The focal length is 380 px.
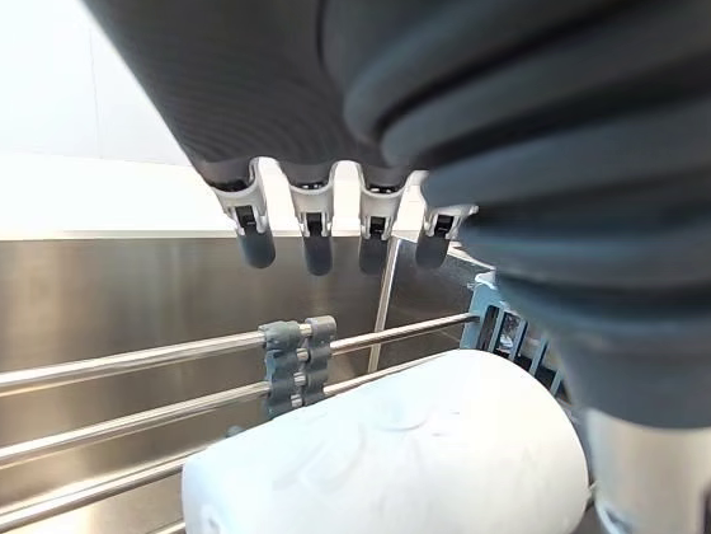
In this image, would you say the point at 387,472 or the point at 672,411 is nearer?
the point at 672,411

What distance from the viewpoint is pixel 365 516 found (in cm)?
8.6

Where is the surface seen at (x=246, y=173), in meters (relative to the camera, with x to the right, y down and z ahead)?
(-0.032, -0.028, 0.117)

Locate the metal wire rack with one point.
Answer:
(104, 373)

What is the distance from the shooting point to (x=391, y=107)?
61 mm

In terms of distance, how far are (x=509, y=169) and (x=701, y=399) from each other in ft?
0.160

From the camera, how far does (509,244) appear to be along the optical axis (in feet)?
0.216

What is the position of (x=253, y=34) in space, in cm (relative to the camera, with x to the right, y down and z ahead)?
(-1.5, -3.5, 5.9)

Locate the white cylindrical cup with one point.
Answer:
[395,462]

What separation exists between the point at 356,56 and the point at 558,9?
2.7cm

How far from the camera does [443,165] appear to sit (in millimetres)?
66

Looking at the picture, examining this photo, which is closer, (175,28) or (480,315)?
(175,28)

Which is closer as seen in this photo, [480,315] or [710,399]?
[710,399]

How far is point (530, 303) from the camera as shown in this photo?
0.072 m

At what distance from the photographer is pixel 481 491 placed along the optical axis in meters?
0.100

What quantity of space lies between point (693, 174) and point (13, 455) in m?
0.259

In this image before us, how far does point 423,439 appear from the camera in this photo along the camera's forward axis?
4.00 inches

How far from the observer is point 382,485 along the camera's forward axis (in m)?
0.091
